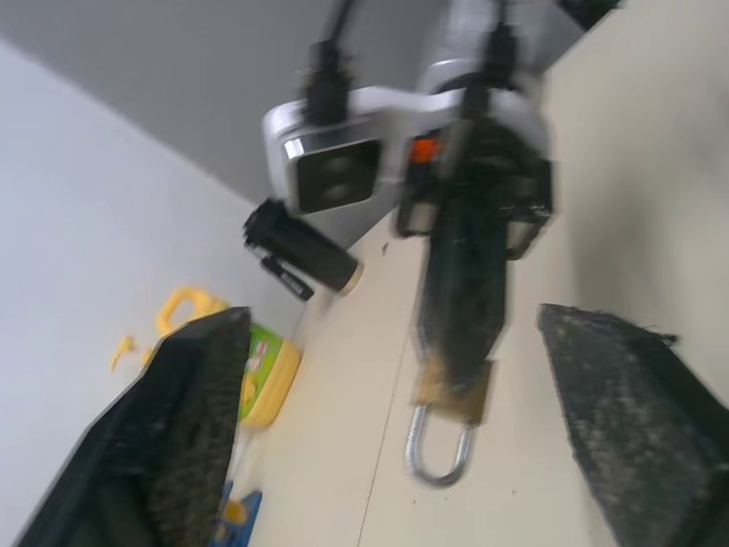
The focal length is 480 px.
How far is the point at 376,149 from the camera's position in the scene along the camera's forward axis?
187 mm

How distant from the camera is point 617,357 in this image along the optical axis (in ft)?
0.24

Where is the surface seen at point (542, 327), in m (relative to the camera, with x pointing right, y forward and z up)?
(0.038, 0.103, -0.012)

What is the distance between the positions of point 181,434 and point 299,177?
0.473ft

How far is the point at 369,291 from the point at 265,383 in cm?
21.2

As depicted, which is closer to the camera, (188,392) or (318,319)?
(188,392)

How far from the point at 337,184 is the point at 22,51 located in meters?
0.88

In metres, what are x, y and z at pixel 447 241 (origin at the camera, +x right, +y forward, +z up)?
(0.029, 0.172, 0.011)

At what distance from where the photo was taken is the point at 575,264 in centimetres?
31.3

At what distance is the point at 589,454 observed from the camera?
8.1 centimetres

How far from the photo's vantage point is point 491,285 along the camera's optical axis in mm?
158

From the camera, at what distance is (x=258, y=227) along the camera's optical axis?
0.68m

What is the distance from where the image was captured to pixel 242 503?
1.978 ft

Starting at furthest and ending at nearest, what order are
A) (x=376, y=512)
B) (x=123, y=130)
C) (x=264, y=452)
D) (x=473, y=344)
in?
(x=123, y=130) → (x=264, y=452) → (x=376, y=512) → (x=473, y=344)

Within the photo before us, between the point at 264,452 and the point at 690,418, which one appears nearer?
the point at 690,418

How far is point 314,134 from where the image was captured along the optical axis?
7.46 inches

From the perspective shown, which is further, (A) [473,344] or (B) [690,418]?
(A) [473,344]

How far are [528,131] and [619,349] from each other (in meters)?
0.13

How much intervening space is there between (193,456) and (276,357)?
2.177 ft

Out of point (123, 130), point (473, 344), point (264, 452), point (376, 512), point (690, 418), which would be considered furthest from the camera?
point (123, 130)

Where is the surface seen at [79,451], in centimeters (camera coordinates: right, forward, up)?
(-3.6, 6.0, -2.3)

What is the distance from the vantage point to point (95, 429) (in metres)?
0.06

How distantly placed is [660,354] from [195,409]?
0.07 metres
